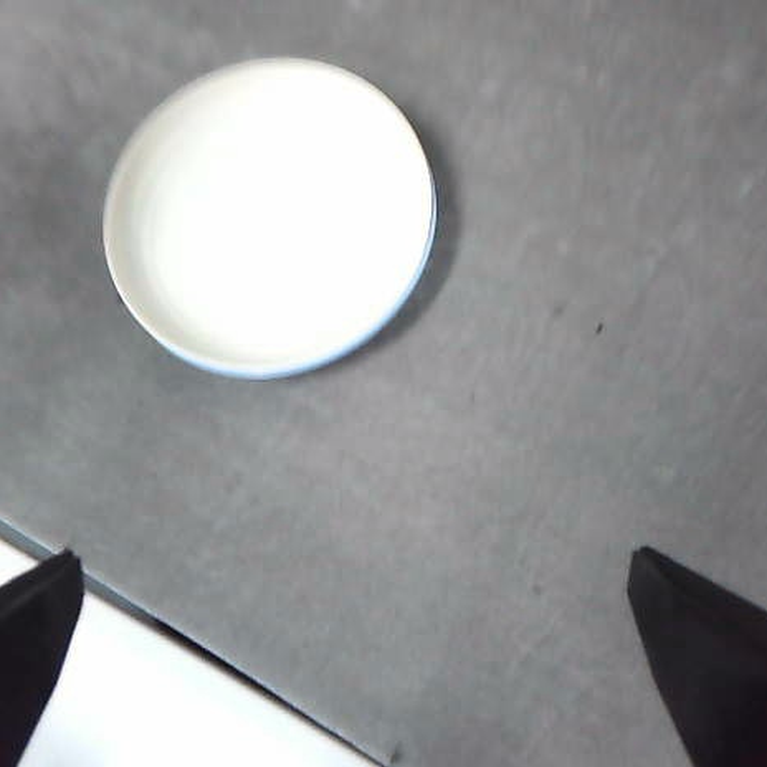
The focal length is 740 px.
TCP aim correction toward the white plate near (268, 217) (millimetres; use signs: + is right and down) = -56, -5
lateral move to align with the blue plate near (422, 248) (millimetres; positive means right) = 38
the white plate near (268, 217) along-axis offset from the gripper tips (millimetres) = 382
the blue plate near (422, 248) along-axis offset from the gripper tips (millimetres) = 328
